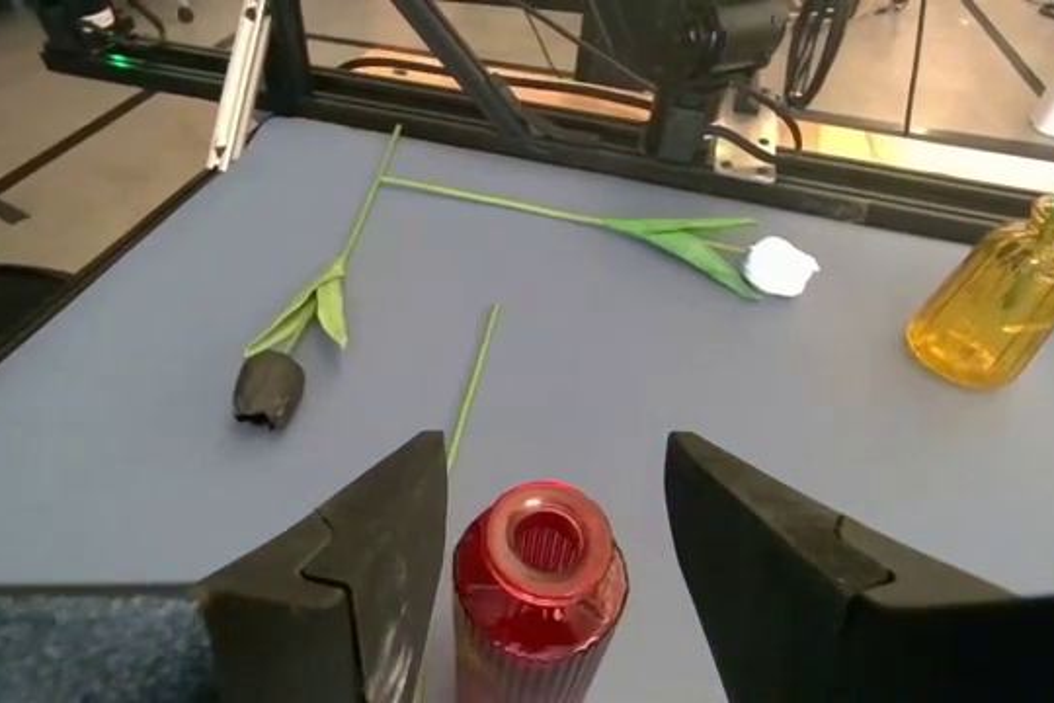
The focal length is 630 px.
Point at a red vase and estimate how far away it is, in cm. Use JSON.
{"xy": [539, 598], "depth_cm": 15.7}
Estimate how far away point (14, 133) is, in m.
2.191
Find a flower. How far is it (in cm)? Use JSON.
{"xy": [777, 266], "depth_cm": 43.1}
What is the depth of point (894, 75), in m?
2.840
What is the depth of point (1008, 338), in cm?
37.4
